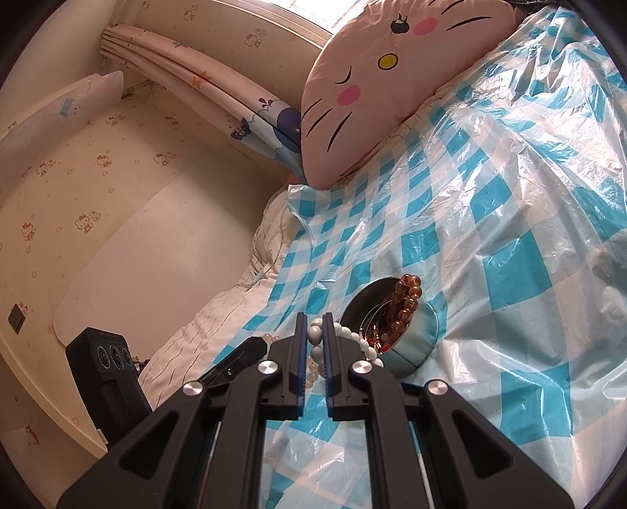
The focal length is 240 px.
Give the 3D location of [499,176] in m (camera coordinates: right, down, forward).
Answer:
(0.211, -0.099, 0.204)

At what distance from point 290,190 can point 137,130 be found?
106.2 centimetres

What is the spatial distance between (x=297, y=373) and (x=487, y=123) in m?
0.42

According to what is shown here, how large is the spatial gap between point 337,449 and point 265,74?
4.323ft

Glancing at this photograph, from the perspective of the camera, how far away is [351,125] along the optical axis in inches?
28.94

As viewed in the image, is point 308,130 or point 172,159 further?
point 172,159

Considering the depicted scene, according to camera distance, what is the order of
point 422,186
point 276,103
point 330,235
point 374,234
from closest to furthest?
point 422,186 < point 374,234 < point 330,235 < point 276,103

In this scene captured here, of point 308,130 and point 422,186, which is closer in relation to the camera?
point 422,186

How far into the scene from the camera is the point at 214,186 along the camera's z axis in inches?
43.01

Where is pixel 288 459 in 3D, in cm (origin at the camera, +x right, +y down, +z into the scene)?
(-2.7, 19.8, 18.2)

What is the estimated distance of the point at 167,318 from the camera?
0.74m

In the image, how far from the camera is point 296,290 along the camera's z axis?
57.4cm

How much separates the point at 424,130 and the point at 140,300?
1068 mm

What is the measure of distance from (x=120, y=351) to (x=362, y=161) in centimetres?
88.0

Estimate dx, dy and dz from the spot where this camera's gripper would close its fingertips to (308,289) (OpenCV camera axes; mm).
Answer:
(-15, 22, 399)

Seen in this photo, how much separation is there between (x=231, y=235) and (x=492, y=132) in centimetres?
101.2

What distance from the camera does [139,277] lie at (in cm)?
72.9

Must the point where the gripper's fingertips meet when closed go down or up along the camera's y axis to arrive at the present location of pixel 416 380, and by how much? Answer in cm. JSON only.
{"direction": "down", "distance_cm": 6.7}

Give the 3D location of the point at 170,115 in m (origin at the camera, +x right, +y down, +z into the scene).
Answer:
(-0.911, -0.926, 1.104)

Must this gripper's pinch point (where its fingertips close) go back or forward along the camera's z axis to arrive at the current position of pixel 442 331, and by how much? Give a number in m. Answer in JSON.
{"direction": "forward", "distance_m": 0.061}

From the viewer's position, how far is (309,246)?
2.226 feet

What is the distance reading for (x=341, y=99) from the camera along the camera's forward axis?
0.70 meters

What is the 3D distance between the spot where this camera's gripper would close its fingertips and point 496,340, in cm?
13.6

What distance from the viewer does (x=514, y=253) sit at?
0.489 feet

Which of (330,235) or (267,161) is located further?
(267,161)

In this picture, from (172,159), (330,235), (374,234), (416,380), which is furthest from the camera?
(172,159)

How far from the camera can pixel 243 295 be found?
0.68 meters
